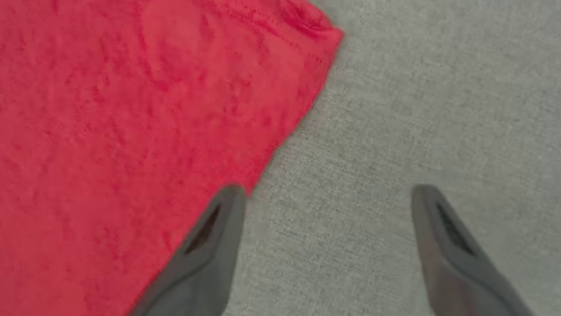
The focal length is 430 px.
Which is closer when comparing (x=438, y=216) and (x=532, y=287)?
(x=438, y=216)

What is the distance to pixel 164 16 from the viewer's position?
19.0cm

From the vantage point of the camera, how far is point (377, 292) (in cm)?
19.0

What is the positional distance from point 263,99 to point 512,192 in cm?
12.7

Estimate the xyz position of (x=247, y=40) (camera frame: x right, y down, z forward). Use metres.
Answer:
(-0.014, -0.052, 0.191)

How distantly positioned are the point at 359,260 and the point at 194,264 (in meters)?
0.12

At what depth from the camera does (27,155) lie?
0.19 metres

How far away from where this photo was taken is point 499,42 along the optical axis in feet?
0.64

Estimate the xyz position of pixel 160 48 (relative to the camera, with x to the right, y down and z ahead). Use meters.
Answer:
(-0.052, -0.047, 0.189)

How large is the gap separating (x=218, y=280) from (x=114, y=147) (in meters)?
0.12

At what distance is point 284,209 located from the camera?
18.9cm

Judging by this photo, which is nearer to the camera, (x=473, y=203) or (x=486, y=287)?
(x=486, y=287)

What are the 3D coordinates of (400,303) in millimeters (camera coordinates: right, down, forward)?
(56, 68, 191)

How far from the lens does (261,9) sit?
19.1 centimetres

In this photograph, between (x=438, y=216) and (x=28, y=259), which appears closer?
(x=438, y=216)

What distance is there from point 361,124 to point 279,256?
7.1cm

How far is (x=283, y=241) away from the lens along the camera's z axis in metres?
0.19

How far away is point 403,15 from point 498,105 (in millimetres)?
63

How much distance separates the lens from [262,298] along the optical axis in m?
0.19

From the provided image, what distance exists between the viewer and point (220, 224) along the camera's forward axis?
3.70 inches

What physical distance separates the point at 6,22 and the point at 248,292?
0.511 ft
